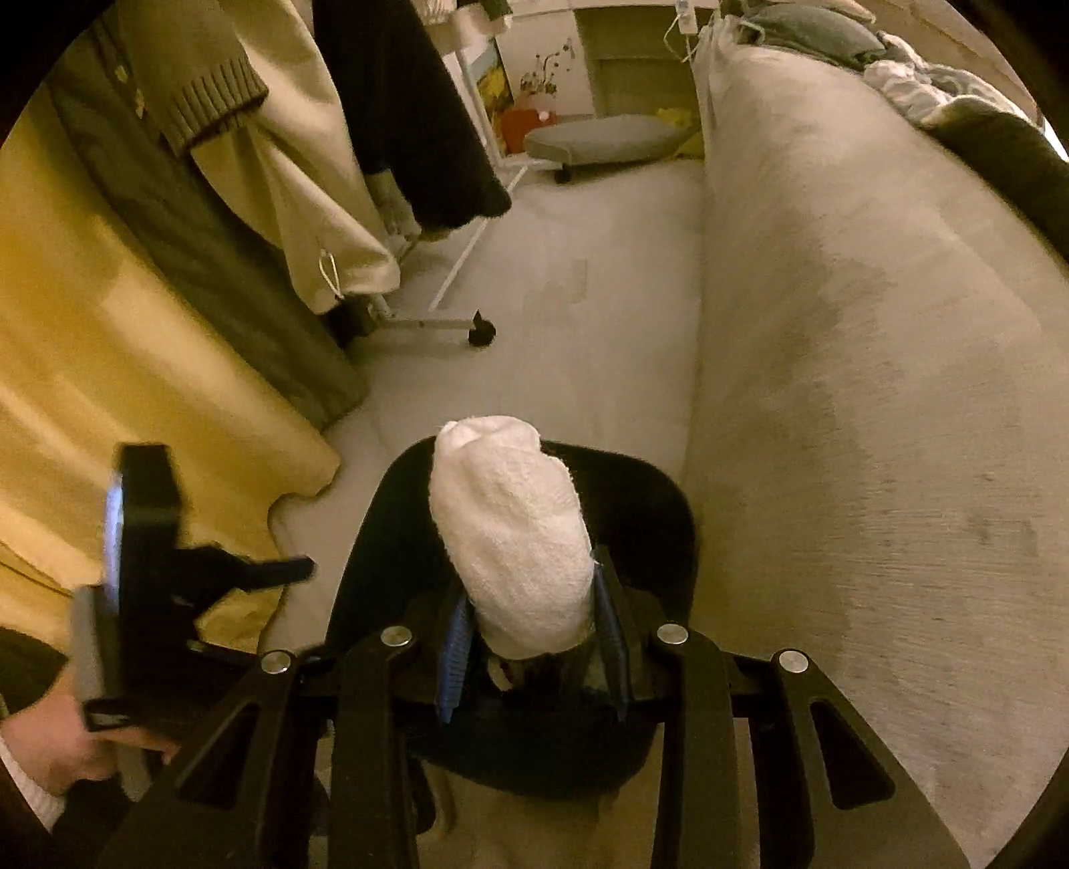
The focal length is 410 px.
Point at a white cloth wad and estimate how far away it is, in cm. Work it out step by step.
Position in the image: (510, 535)
Endpoints: (453, 565), (583, 516)
Size in the image = √((583 - 453)² + (565 - 516)²) = 139 px
Real size ≈ 3.6 cm
Distance from the camera = focal length · real size / size in the image = 410 · 3.6 / 139 = 10.6 cm
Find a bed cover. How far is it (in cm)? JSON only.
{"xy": [868, 333], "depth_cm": 10.8}
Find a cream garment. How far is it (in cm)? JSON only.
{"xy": [321, 187], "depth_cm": 31.1}
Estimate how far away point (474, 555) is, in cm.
9.9
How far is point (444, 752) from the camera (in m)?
0.192
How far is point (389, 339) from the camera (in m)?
0.778
